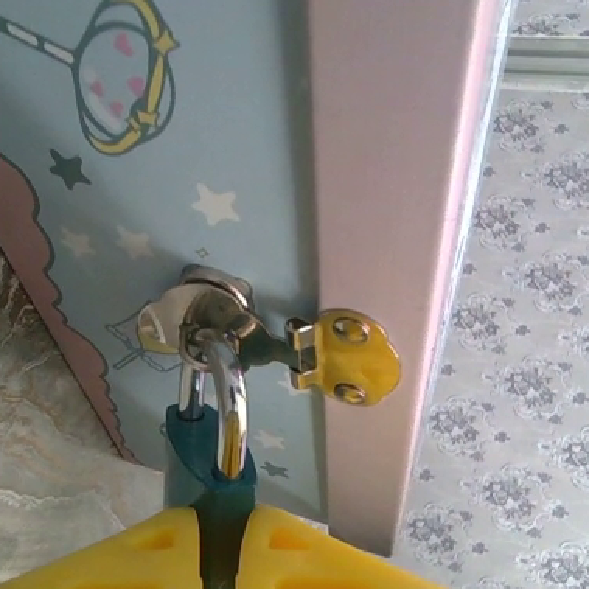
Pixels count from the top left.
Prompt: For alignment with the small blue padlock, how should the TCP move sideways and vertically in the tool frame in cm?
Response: 0.1 left, then 0.9 up

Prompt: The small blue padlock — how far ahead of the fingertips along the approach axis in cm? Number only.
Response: 0.9

